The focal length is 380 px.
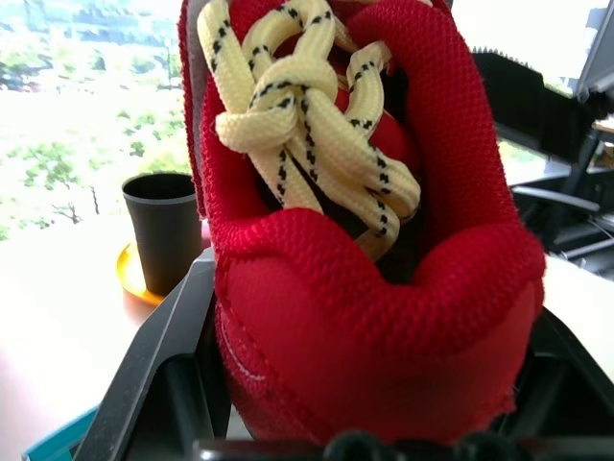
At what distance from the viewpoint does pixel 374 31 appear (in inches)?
2.65

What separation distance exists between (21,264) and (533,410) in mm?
535

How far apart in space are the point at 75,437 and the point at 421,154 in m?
0.224

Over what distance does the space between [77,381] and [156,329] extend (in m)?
0.317

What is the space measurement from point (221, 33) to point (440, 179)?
0.044 metres

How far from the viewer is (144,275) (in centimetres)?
40.7

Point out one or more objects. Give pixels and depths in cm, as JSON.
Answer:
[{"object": "shoe", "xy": [364, 287], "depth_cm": 5.3}, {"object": "black cup", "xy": [162, 226], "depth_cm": 36.3}]

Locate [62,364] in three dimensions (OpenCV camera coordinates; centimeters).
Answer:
(-21.3, 11.8, 32.8)

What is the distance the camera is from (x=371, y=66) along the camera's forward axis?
2.61 inches

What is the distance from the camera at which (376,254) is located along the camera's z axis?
0.223ft

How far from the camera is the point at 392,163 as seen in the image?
6.2 cm

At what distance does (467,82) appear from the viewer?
62 millimetres

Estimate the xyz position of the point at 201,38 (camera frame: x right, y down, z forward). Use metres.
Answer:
(-0.018, -0.032, 0.063)

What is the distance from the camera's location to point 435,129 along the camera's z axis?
63 millimetres

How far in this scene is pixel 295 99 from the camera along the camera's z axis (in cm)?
6.0
